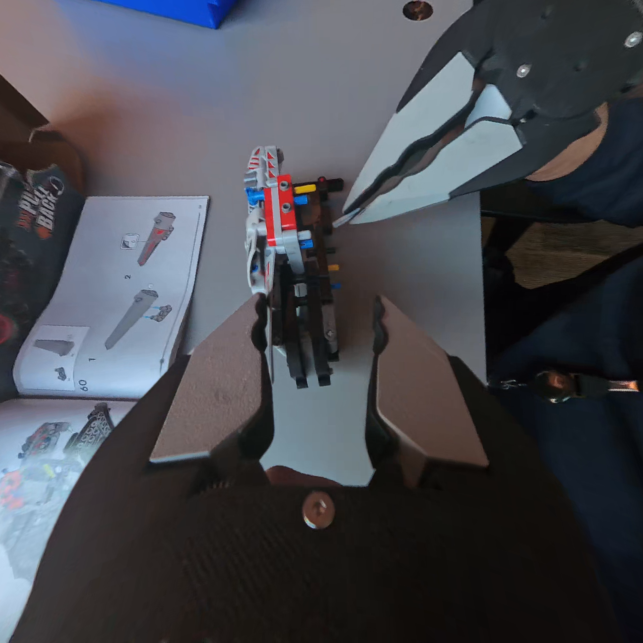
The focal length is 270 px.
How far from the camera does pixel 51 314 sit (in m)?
0.232

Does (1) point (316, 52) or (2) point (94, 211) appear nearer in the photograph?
(2) point (94, 211)

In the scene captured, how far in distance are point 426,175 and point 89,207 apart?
31.1 cm

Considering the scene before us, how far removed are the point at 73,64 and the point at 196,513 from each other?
0.517 metres

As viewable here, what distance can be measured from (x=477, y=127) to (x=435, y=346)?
5.39 inches

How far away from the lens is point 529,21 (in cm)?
13.4

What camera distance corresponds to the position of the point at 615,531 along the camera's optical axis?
0.594 feet

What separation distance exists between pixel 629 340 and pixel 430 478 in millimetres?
250

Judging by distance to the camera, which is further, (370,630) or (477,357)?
(477,357)

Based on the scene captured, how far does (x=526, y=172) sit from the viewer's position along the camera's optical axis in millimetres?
148

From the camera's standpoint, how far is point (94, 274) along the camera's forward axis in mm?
247

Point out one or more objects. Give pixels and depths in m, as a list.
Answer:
- half-built truck (295, 265): 0.165 m
- open instruction booklet (115, 295): 0.239 m

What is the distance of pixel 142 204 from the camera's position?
26.4 cm

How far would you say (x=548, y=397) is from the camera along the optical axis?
0.227 metres

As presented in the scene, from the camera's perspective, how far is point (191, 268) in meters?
0.244

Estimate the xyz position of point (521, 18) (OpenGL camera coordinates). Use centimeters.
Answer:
(10.0, 15.1, -13.4)

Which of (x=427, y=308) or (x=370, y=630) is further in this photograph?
(x=427, y=308)

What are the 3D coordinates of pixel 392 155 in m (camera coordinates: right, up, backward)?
(0.045, 0.104, -0.169)
